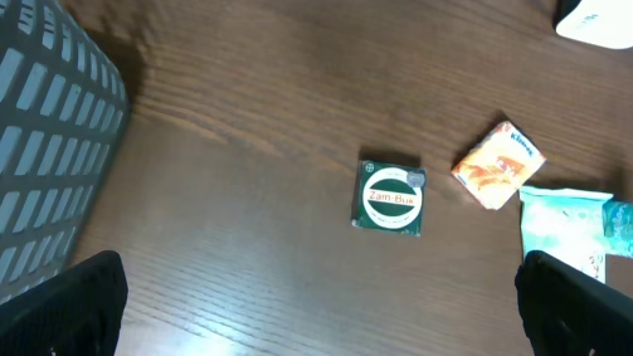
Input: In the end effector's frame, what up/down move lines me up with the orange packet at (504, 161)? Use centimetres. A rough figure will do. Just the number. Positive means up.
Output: -13
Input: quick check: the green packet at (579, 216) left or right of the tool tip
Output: right
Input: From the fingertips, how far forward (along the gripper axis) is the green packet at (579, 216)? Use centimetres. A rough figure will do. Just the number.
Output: 24
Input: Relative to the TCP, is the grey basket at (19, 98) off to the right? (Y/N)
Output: N
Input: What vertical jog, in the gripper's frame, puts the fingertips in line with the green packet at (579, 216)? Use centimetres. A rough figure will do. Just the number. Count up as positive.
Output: -17
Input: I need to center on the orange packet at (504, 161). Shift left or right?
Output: right
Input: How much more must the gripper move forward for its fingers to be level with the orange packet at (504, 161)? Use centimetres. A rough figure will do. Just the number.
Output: 27
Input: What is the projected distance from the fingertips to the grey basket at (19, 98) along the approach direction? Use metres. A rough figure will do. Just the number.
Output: 0.13
